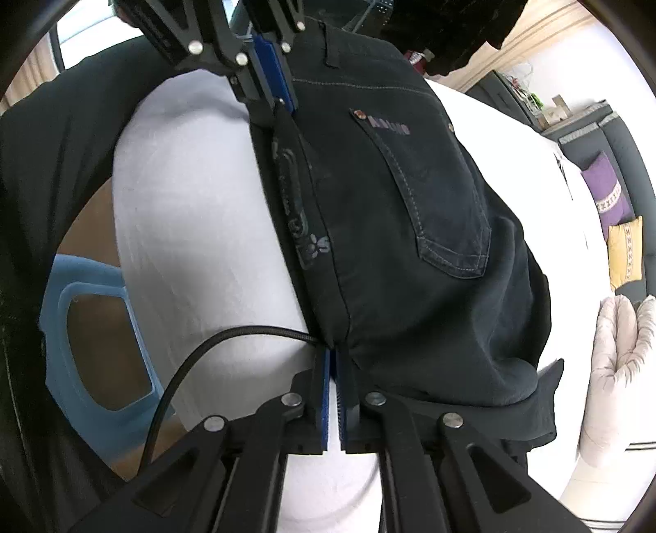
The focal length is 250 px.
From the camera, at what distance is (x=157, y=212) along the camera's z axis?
10.3 centimetres

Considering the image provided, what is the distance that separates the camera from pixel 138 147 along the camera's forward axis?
10.1 cm

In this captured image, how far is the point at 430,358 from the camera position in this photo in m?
0.132

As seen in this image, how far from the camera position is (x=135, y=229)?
9.8 centimetres

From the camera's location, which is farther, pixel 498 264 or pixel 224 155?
pixel 498 264

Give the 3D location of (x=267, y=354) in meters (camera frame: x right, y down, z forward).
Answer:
(-0.028, 0.034, 0.115)

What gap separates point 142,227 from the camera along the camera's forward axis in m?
0.100

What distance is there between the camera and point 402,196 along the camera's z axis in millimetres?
145

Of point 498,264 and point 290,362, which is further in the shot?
point 498,264

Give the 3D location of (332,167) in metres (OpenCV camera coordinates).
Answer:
(0.004, -0.069, 0.141)

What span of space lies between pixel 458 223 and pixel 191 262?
6.66 inches

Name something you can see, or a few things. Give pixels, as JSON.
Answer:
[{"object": "black cable", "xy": [197, 352]}, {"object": "blue plastic stool", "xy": [90, 328]}, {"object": "folded pale blanket", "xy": [618, 369]}]

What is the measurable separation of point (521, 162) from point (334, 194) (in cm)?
45.1

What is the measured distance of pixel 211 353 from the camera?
0.106 metres

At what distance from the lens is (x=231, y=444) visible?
0.063 meters

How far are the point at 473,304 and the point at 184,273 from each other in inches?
6.58

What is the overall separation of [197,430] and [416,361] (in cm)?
11.4
